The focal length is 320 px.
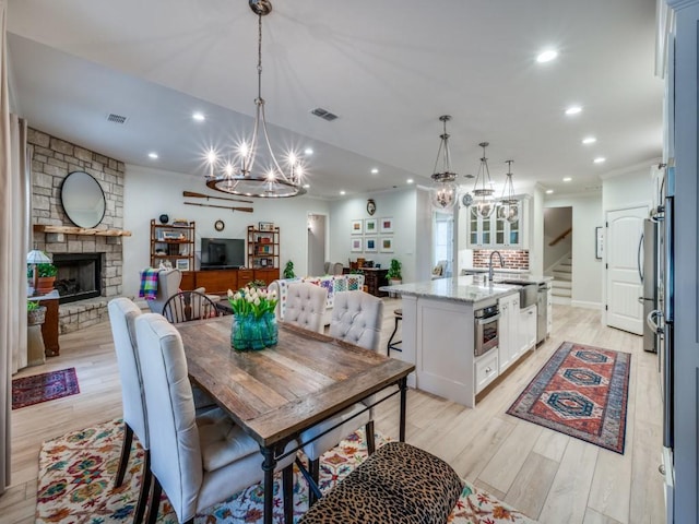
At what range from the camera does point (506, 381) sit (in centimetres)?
328

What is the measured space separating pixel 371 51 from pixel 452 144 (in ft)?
7.56

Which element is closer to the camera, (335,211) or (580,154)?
(580,154)

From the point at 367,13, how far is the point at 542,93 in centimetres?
183

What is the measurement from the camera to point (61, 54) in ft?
8.50

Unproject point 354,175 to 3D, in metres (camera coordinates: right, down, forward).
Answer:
(0.11, -1.89, 6.93)

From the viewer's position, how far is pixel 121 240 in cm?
620

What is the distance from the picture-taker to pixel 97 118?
3.95 metres

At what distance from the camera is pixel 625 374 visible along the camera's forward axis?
3.42 metres

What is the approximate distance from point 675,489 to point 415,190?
7460mm

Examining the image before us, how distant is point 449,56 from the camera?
2250mm

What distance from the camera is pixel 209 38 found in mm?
2078

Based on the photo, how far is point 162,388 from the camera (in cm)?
117

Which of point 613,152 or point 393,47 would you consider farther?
point 613,152

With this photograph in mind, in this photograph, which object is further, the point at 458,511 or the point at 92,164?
the point at 92,164

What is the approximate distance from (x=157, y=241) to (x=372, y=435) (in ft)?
21.2

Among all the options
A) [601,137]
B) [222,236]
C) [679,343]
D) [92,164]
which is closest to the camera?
[679,343]

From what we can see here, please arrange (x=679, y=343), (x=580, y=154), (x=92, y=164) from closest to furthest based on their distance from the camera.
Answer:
(x=679, y=343)
(x=580, y=154)
(x=92, y=164)

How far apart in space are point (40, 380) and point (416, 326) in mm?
3725

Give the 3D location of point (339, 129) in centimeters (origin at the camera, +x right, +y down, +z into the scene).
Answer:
(-12, -152, 365)

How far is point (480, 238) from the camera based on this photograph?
719cm

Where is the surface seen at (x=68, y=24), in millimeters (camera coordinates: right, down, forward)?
(-1742, -1471, 1975)

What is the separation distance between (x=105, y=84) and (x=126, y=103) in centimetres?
43
